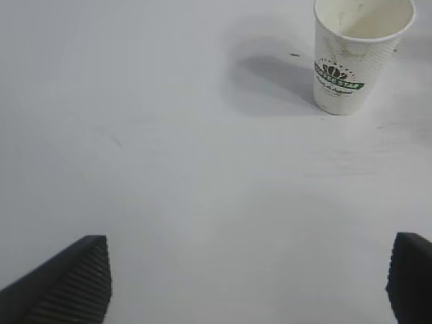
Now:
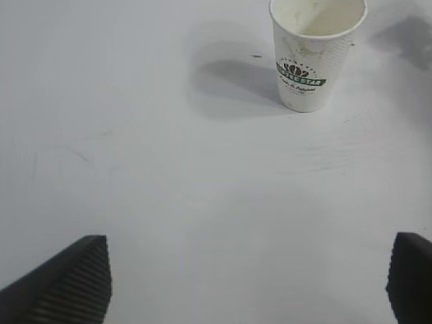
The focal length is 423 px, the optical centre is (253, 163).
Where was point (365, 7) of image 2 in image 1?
[414, 13]
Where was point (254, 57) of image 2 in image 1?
[292, 55]
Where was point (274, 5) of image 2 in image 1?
[319, 4]
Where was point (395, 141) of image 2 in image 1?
[430, 153]
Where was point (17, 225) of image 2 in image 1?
[47, 200]
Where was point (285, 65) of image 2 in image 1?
[324, 65]
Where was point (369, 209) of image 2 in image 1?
[396, 220]
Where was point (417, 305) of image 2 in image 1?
on the gripper
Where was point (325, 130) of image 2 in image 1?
[358, 135]
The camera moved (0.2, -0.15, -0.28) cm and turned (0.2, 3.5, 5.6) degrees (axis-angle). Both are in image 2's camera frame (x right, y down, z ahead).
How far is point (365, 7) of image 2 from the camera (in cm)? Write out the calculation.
Match in image 1: (414, 13)
Lens distortion: small
With the camera's turn undone = (414, 13) rotated by (-0.2, -3.5, -5.6) degrees = (370, 4)
Parallax in x = 370 − 365 = 5 px, too small to triangulate
Depth ≈ 37.0 cm
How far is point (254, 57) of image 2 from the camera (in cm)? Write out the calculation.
Match in image 1: (292, 55)
Lens distortion: small
With the camera's turn undone = (292, 55) rotated by (-0.2, -3.5, -5.6) degrees = (255, 55)
Parallax in y = 55 − 57 = -2 px, too small to triangulate
Depth ≈ 51.3 cm
